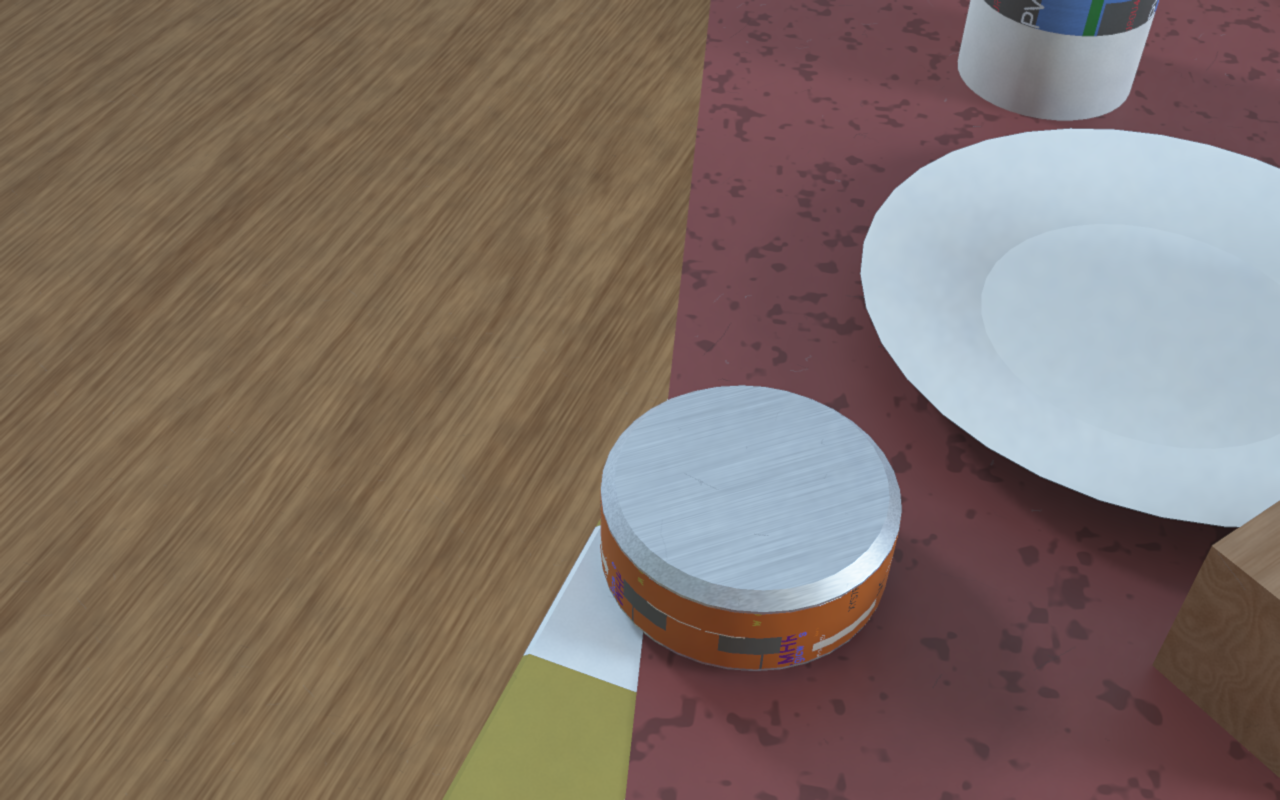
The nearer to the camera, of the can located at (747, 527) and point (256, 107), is the can located at (747, 527).
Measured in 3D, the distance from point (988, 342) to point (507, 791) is 231 mm.
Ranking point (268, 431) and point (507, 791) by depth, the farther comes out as point (268, 431).
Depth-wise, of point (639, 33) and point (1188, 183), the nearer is point (1188, 183).
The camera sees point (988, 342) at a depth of 472 mm.
